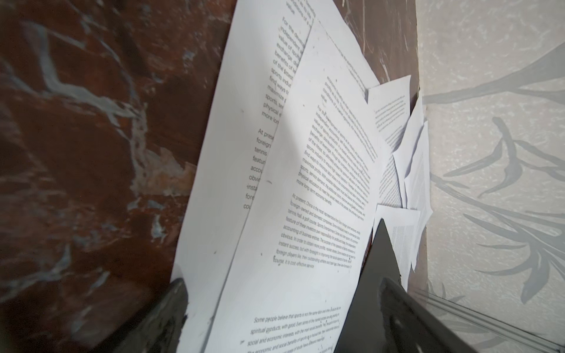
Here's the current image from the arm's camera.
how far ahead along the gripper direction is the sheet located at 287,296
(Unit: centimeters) 3.7
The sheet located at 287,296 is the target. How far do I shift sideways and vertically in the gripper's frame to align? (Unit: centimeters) 0.6 to the right / 6.0 down
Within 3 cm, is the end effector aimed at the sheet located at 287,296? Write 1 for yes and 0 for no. 0
